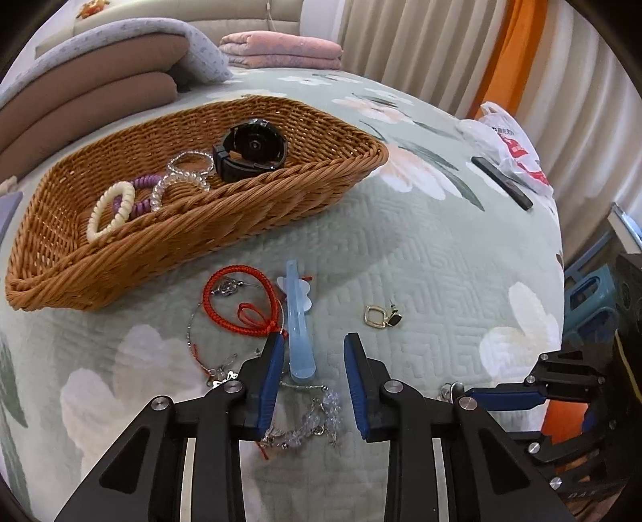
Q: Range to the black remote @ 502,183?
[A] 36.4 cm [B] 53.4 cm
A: A
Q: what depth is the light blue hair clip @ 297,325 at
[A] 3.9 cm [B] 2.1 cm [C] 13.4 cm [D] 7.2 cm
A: C
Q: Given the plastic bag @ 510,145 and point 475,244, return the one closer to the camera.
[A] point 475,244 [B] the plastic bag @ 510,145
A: A
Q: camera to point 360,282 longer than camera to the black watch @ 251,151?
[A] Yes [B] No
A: B
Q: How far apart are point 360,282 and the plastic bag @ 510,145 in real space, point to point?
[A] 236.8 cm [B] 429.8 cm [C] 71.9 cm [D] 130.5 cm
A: C
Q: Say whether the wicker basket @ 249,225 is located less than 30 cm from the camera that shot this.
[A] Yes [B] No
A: A
